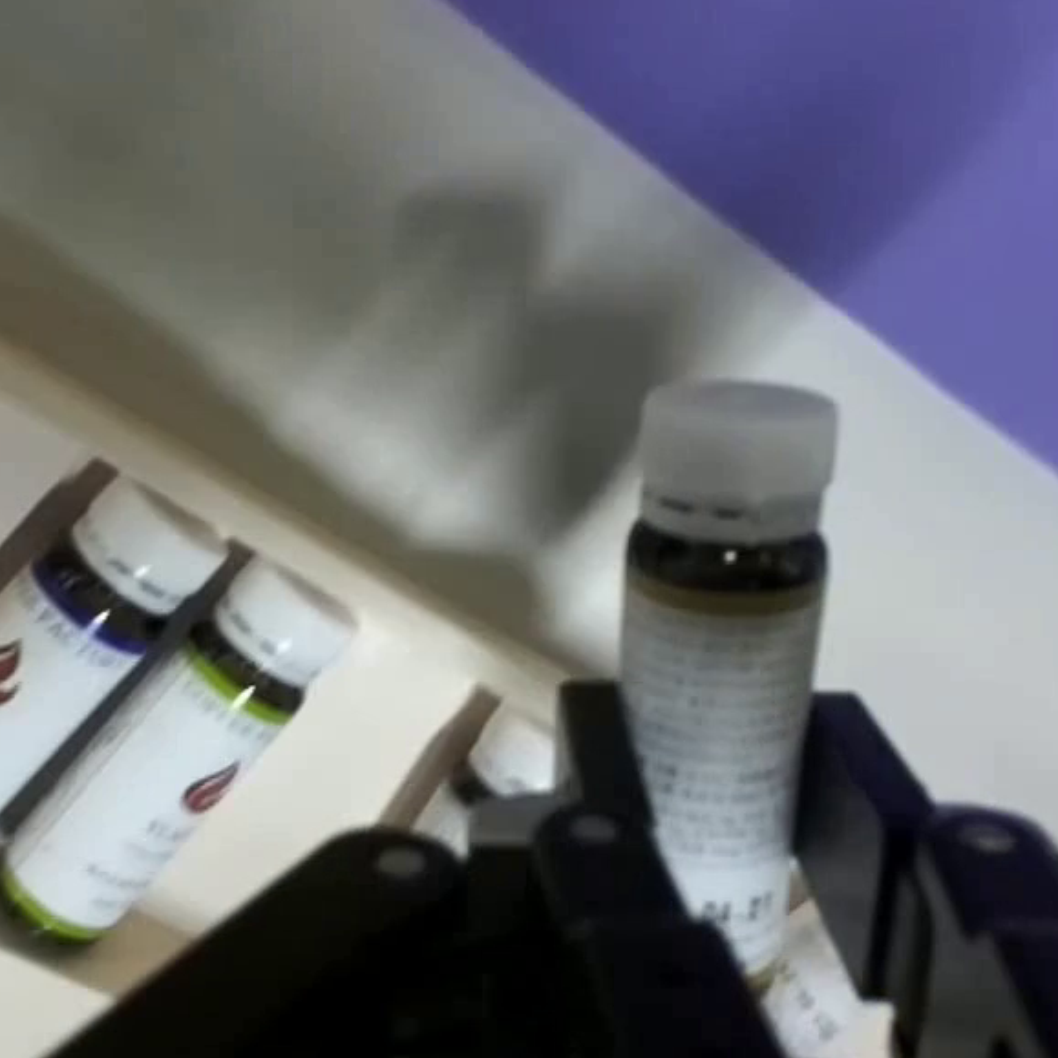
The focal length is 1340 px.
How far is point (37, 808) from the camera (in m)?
0.231
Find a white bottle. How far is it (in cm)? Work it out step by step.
Pixel: (730, 486)
Edges: (622, 673), (812, 686)
Apparent size = √((812 − 622)² + (686 − 673)²) = 190 px
Physical size ≈ 2.3 cm
Depth = focal length × physical size ÷ apparent size = 1340 × 2.3 ÷ 190 = 16.2 cm
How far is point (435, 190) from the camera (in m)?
0.220
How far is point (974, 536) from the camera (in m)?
0.258
